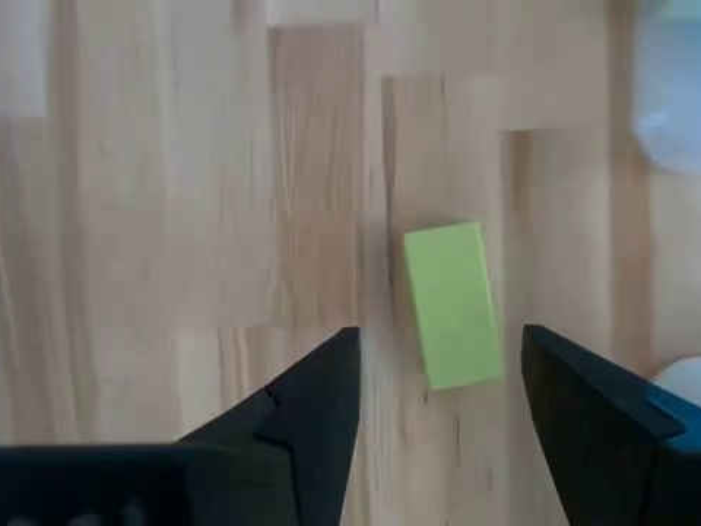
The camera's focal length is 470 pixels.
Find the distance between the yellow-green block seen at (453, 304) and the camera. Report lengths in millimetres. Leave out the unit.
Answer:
176
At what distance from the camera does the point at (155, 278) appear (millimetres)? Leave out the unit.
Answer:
201
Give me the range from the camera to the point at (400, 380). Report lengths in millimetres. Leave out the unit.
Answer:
195
